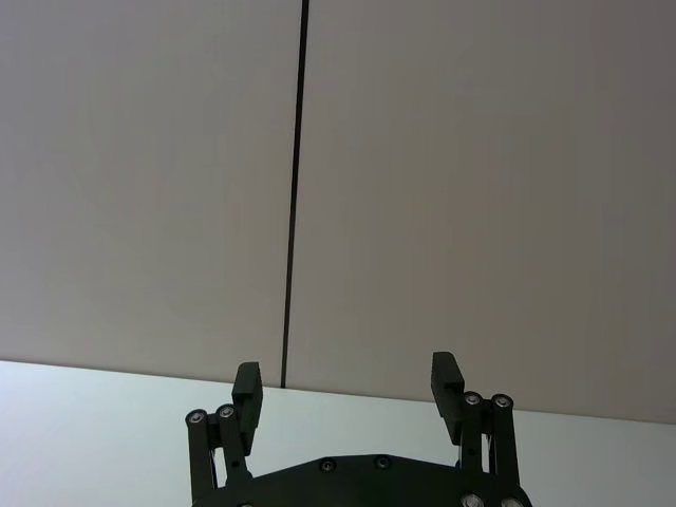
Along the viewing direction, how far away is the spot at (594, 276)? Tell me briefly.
The spot at (594, 276) has a depth from the camera of 329 millimeters.

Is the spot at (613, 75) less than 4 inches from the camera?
No.

